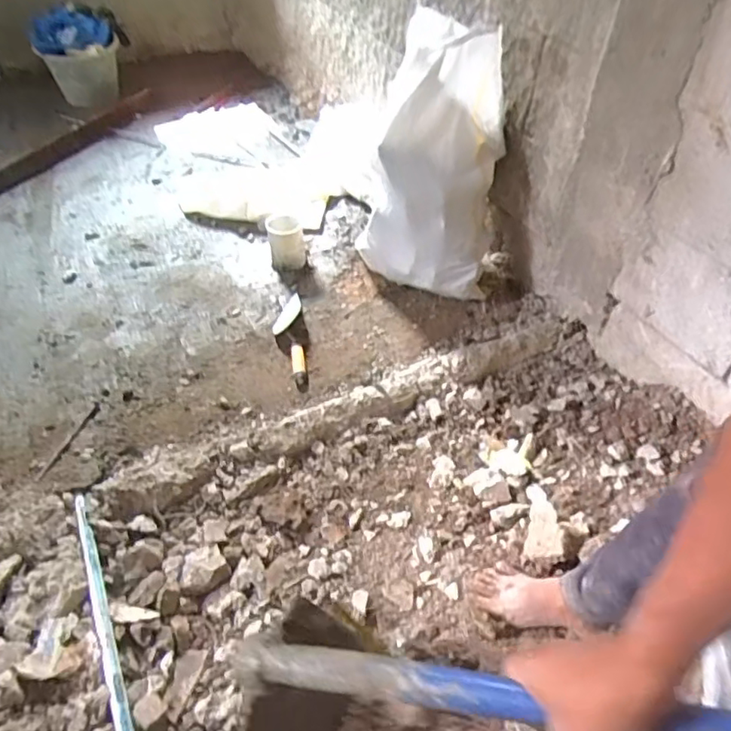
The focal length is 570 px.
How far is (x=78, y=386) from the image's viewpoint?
1.14m

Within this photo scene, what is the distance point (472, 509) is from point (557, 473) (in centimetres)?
18.1

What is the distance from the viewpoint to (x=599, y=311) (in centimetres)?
122.4

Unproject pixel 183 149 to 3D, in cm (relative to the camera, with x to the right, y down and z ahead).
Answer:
(-53.5, -63.5, 168.8)

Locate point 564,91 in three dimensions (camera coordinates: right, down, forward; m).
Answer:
(0.374, -0.514, 1.075)

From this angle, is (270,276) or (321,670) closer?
(321,670)

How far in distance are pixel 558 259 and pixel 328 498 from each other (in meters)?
0.72

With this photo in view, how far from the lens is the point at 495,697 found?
46.1cm

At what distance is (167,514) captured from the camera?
3.269 feet

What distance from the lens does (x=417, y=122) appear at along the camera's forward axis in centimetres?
109.8

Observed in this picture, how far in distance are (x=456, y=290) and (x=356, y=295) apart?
0.24m

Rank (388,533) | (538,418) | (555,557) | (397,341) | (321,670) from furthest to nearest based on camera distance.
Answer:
(397,341)
(538,418)
(388,533)
(555,557)
(321,670)

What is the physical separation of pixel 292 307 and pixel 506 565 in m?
0.73

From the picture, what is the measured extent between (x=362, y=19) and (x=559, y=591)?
1469 millimetres

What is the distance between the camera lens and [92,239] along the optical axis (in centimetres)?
144.0

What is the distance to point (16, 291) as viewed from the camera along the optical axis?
1292 millimetres

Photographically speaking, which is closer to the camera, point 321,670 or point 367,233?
point 321,670

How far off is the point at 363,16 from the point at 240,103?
54.7 centimetres

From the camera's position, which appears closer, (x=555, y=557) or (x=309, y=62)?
(x=555, y=557)

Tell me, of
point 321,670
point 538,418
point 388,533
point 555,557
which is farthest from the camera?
point 538,418

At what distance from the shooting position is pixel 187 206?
1517 millimetres

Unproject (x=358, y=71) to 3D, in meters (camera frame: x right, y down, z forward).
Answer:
(-0.021, -0.843, 1.643)

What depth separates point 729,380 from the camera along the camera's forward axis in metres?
1.02
